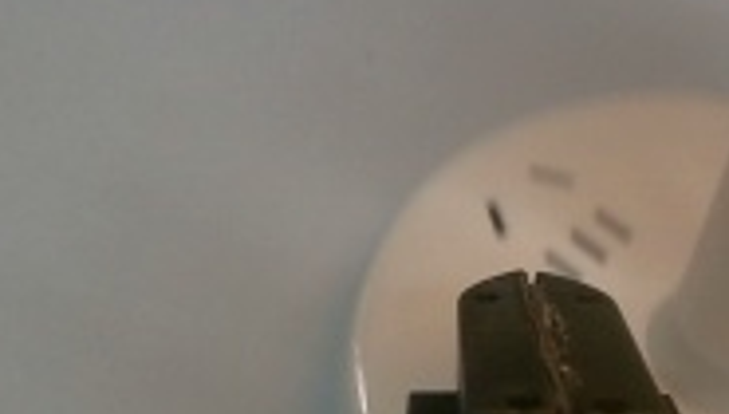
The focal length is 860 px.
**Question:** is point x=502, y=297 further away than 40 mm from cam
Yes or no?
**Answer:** yes

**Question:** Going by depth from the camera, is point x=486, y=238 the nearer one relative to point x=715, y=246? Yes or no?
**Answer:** no

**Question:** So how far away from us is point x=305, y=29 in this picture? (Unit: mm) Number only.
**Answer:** 224

